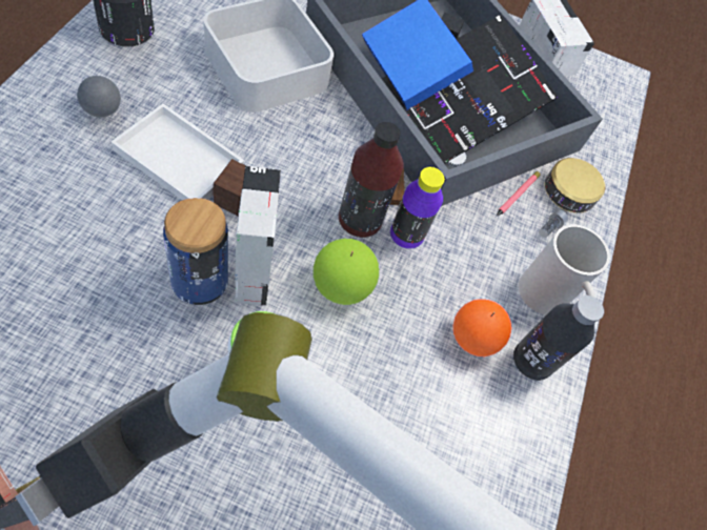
- Which is farther from the spot the photo was taken from, the pen near (x=518, y=194) or the bottle near (x=418, y=209)?
- The pen
- Quick one: the tray near (x=175, y=154) nearer the lens than the surface at (x=299, y=382)? Return a boolean.
- False
- From the camera, how far is the mug near (x=557, y=276)? (Unit: cm) Roughly is fine.
- 79 cm
